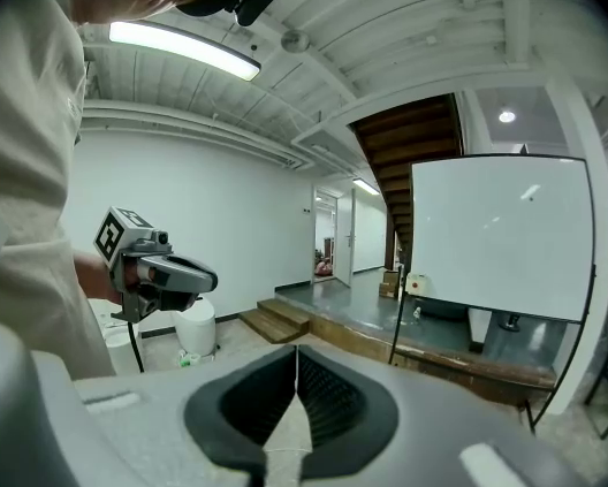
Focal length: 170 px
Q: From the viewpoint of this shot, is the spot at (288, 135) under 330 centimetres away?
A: Yes.
